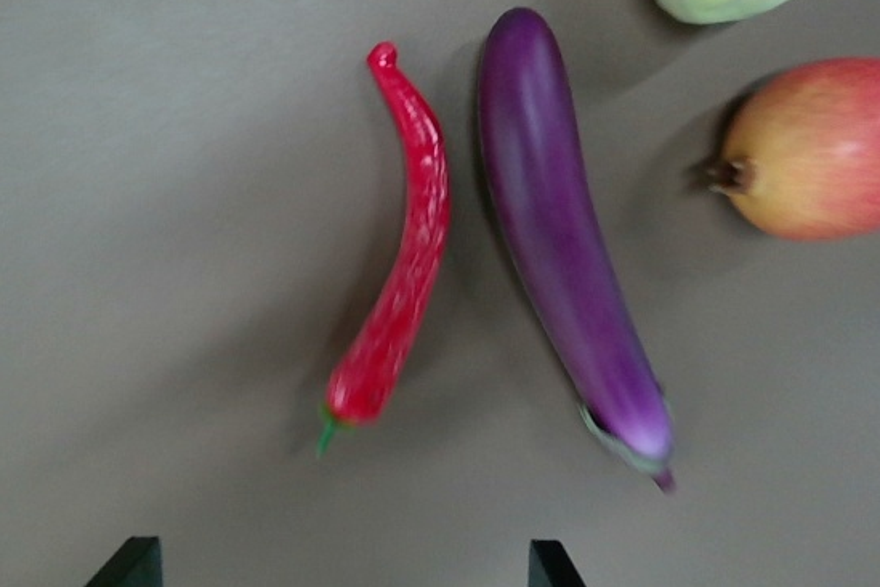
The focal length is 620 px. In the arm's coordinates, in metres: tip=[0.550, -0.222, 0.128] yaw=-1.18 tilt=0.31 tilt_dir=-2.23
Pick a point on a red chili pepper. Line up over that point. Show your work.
Red chili pepper: at (361, 382)
Spot straight below the gripper: (317, 352)
Offset right in the image ≈ 0.018 m
Offset up in the image ≈ -0.006 m
Image right, in the arm's axes = (cos(yaw), sin(yaw)) = (cos(-1.18), sin(-1.18)) = (0.381, -0.925)
Image up, in the arm's axes = (-sin(yaw), cos(yaw)) = (0.925, 0.381)
Move = offset right × image right + offset up × image up = 0.018 × (0.381, -0.925) + (-0.006) × (0.925, 0.381) = (0.001, -0.019) m
Target = tip + move = (0.550, -0.222) + (0.001, -0.019) = (0.551, -0.241) m
Length of the move = √(0.001² + (-0.019)²) = 0.019 m
Lined up already (within 0.02 m)? 0.019 < 0.02, so yes
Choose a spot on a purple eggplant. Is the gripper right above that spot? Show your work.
Purple eggplant: at (532, 159)
Spot straight below the gripper: (317, 352)
Offset right in the image ≈ 0.086 m
Offset up in the image ≈ 0.088 m
Image right, in the arm's axes = (cos(yaw), sin(yaw)) = (cos(-1.18), sin(-1.18)) = (0.381, -0.925)
Image up, in the arm's axes = (-sin(yaw), cos(yaw)) = (0.925, 0.381)
Move = offset right × image right + offset up × image up = 0.086 × (0.381, -0.925) + 0.088 × (0.925, 0.381) = (0.114, -0.046) m
Target = tip + move = (0.550, -0.222) + (0.114, -0.046) = (0.664, -0.268) m
Length of the move = √(0.114² + (-0.046)²) = 0.123 m
Lined up (within 0.02 m)? 0.123 ≥ 0.02, so no
